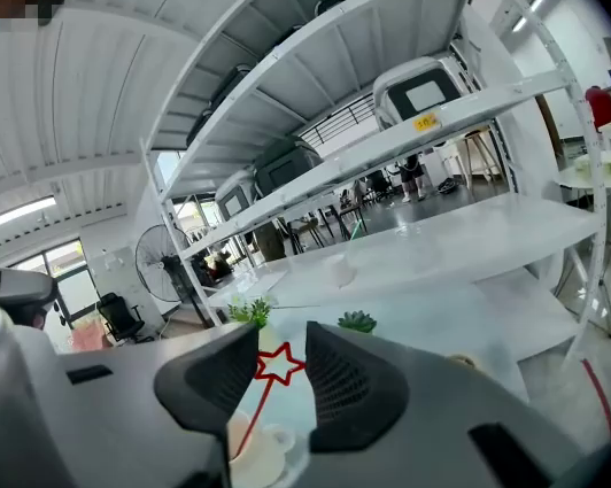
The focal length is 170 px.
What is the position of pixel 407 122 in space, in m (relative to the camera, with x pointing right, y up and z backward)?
(0.254, 0.288, -0.341)

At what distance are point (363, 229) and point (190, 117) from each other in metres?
2.650

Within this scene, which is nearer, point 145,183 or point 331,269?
point 331,269

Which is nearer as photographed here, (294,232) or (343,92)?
(343,92)

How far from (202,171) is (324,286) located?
974mm

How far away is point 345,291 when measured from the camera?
57.2 centimetres

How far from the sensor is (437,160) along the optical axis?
9.986ft

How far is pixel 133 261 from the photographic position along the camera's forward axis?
2493 mm

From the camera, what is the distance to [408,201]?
10.730 ft

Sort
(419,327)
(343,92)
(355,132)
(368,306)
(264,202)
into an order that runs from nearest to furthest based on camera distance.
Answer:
1. (419,327)
2. (368,306)
3. (264,202)
4. (343,92)
5. (355,132)

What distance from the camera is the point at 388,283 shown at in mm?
509

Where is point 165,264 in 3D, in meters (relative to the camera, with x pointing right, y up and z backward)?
(-1.332, -0.212, -1.352)

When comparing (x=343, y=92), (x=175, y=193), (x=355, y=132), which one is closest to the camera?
(x=343, y=92)

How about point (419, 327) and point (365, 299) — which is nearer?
point (419, 327)

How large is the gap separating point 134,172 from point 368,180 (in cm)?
563.1

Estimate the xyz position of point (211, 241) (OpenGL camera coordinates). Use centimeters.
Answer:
(-47.2, 0.9, -79.9)

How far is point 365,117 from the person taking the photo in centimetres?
463.4

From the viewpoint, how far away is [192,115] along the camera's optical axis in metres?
0.856

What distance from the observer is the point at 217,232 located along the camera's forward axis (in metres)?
0.753

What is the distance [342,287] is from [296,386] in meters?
0.373

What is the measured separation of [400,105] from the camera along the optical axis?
1.484ft

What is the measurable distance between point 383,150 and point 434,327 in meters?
0.407

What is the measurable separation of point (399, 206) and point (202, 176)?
3447mm
